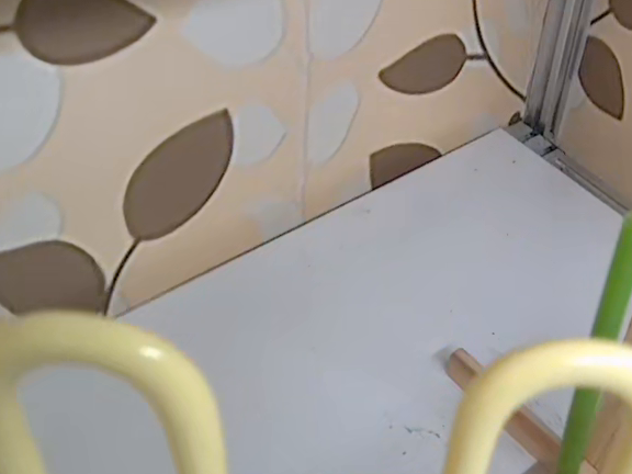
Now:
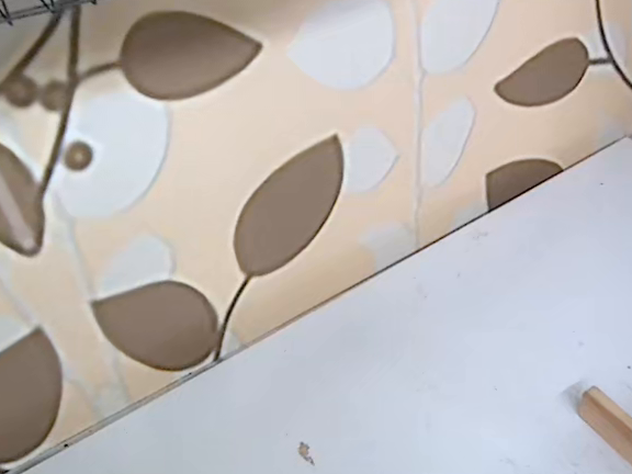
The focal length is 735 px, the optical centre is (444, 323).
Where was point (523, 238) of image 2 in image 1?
[402, 215]
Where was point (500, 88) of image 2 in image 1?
[384, 75]
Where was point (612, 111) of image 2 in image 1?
[487, 103]
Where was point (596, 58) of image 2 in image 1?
[472, 54]
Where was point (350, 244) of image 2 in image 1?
[238, 214]
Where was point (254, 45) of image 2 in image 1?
[147, 18]
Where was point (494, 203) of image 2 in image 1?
[376, 182]
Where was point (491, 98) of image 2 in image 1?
[374, 84]
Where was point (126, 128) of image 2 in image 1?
[18, 90]
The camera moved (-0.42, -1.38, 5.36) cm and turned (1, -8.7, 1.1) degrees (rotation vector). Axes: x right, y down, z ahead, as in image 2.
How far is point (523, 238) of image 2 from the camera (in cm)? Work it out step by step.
In image 1: (402, 215)
Lens distortion: small, but non-square pixels can throw off triangulation
Depth ≈ 64.2 cm
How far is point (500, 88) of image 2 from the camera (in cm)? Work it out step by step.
In image 1: (384, 75)
Lens distortion: small, but non-square pixels can throw off triangulation
Depth ≈ 61.3 cm
